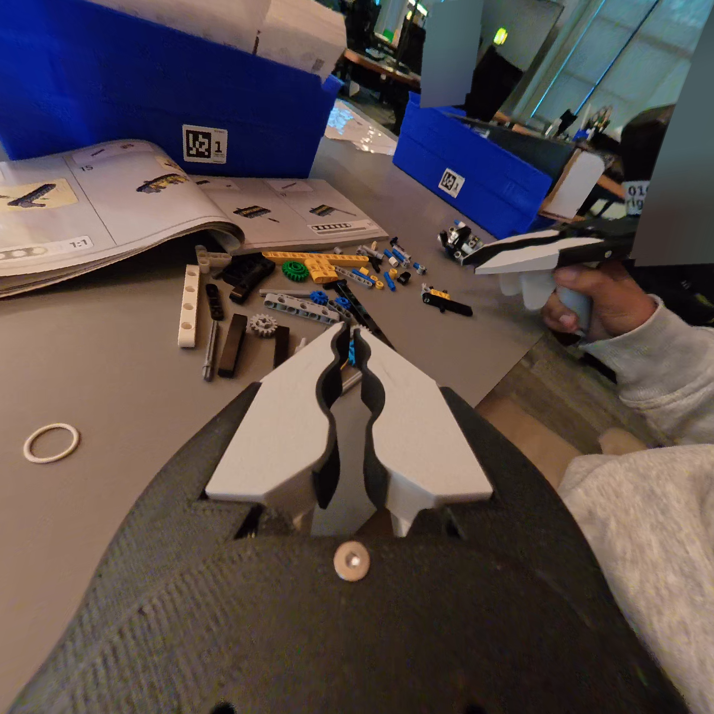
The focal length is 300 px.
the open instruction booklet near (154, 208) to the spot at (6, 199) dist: 84 millimetres
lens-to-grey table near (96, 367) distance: 147 millimetres
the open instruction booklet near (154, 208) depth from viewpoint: 197 millimetres
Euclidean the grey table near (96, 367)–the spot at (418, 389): 157 millimetres
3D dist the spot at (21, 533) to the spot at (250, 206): 267 millimetres
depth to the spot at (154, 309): 180 millimetres
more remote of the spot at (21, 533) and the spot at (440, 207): the spot at (440, 207)
